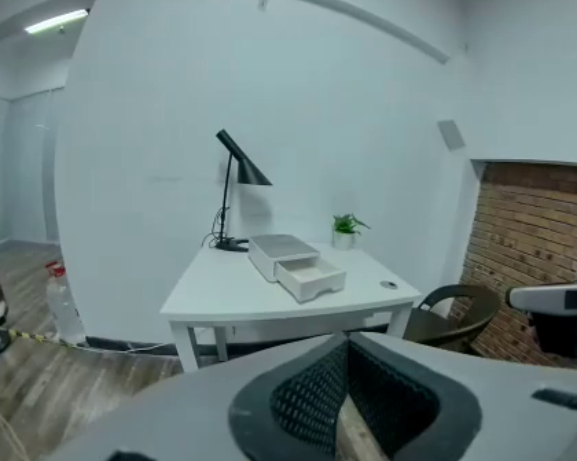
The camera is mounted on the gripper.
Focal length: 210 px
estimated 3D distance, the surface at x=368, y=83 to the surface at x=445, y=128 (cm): 61.3
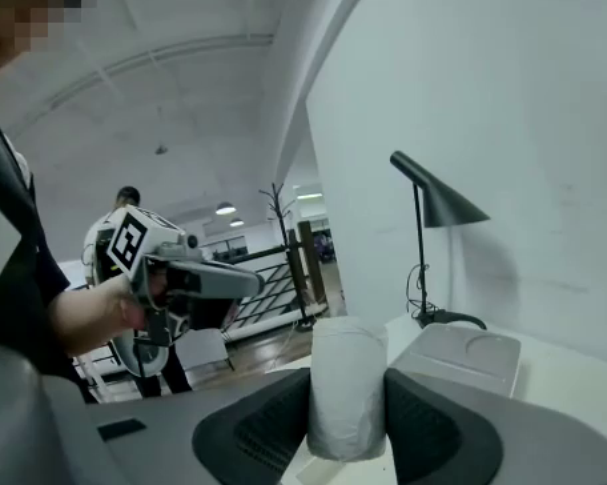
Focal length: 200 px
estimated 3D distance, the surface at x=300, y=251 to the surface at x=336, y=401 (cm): 273.9
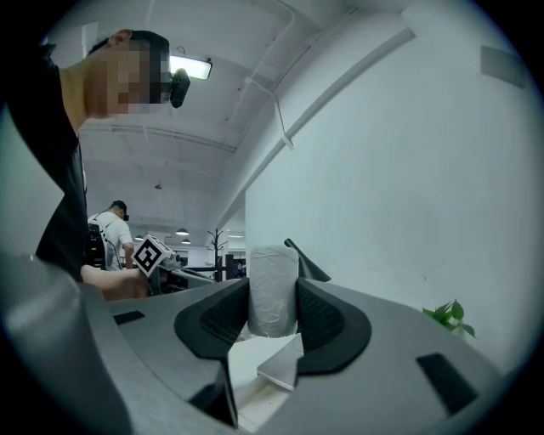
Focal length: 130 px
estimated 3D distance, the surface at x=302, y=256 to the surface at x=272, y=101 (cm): 184.8
